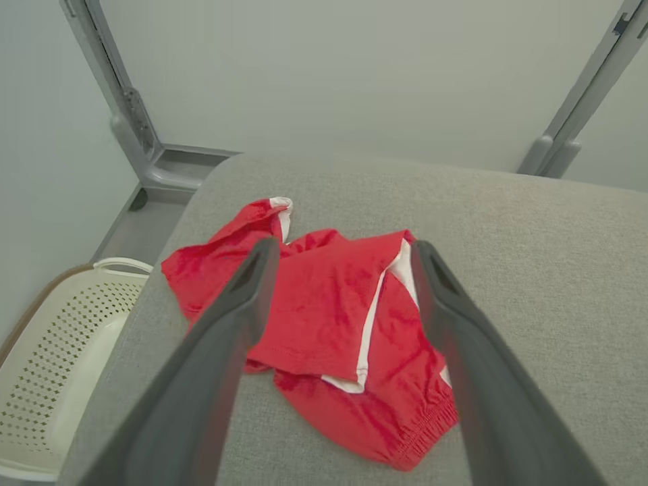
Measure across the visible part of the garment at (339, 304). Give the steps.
Physical size ≈ 16.4 cm
Opposite edges: (275, 385), (397, 231)
Size in the image = √((397 − 275)² + (385 − 231)²) = 196 px
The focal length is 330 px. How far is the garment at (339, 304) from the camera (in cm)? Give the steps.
Depth = focal length × physical size / size in the image = 330 × 16.4 / 196 = 27.6 cm
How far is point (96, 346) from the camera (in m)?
0.59
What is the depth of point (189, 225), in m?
0.38
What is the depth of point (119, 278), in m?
0.59
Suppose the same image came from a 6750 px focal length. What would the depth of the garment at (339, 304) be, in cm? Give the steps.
Depth = focal length × physical size / size in the image = 6750 × 16.4 / 196 = 564.8 cm
